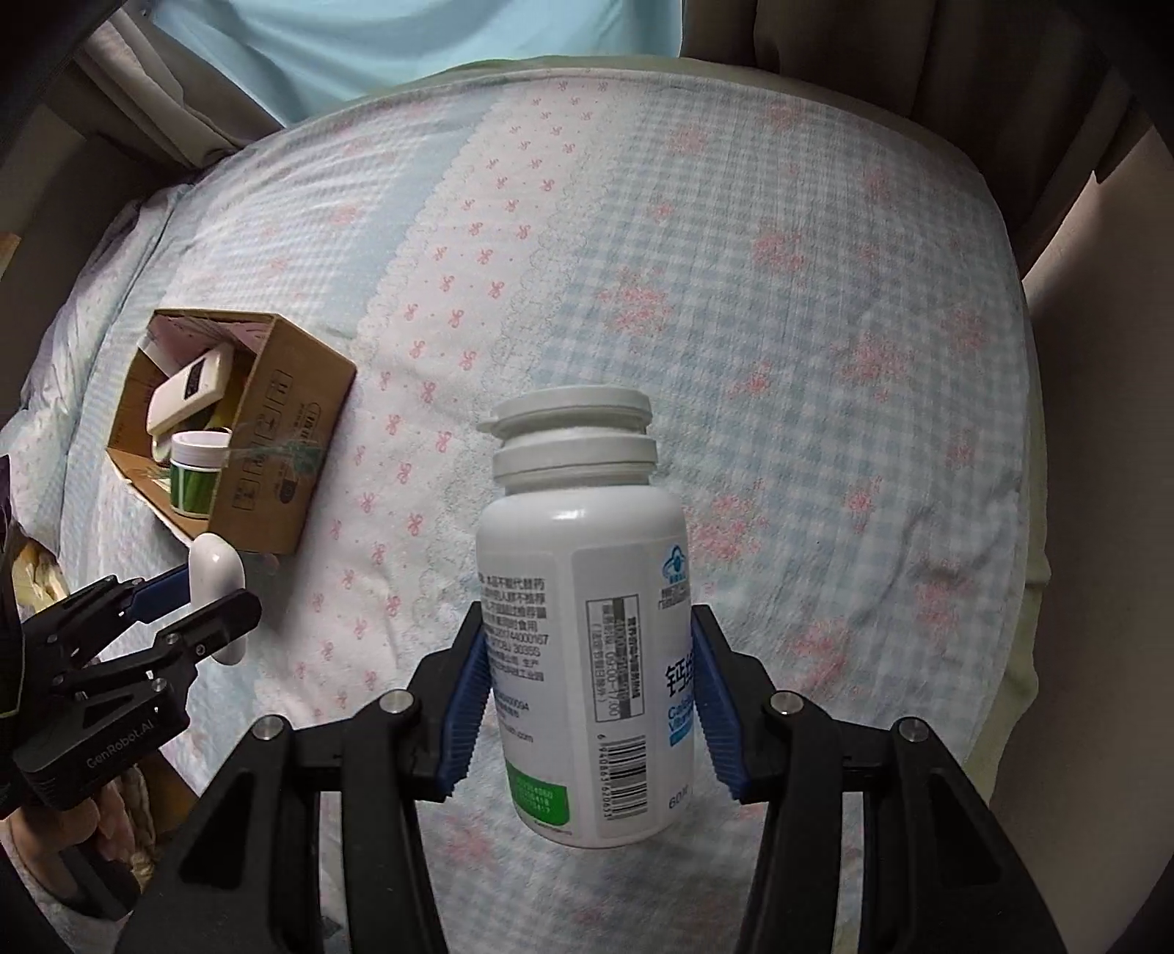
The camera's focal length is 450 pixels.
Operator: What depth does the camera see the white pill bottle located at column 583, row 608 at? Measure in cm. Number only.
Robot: 8.7
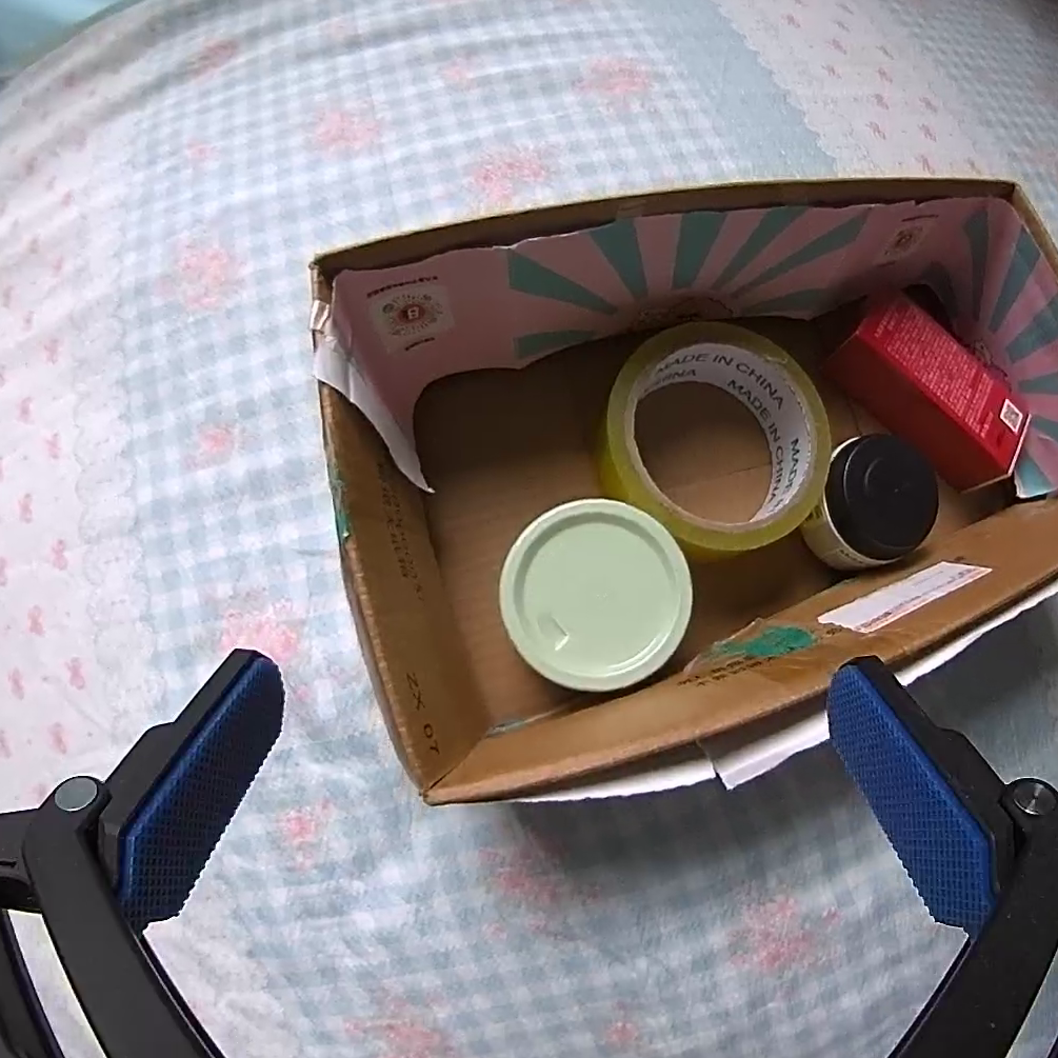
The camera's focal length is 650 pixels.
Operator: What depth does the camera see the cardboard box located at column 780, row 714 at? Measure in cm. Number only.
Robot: 17.8
